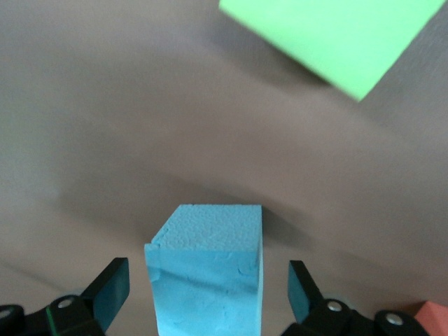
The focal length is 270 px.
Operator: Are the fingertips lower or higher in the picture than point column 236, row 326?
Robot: higher
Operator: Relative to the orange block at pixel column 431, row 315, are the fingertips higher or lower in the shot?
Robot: higher
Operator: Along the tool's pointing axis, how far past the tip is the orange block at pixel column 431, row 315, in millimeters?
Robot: approx. 12 mm
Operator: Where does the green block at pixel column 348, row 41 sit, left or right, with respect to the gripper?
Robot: right
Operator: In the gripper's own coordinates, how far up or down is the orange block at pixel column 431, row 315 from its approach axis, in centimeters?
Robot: down by 3.5 cm
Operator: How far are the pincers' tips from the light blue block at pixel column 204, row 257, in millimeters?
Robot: approx. 41 mm
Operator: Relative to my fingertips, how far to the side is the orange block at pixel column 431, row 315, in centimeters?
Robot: right by 14.7 cm
